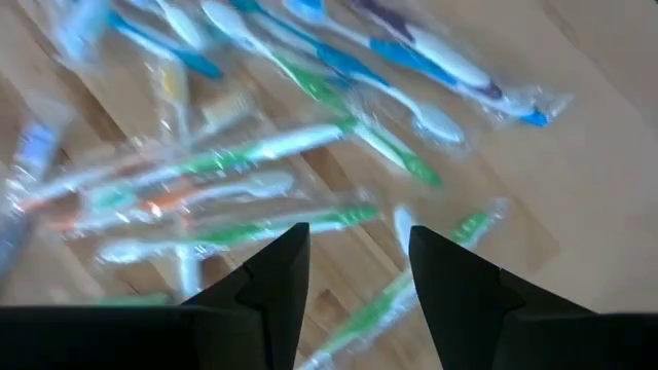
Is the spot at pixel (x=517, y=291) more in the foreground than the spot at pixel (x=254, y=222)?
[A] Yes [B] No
[A] Yes
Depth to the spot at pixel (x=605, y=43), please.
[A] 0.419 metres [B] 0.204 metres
[B] 0.204 metres
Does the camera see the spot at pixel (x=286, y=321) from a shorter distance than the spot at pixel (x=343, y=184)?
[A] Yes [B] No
[A] Yes
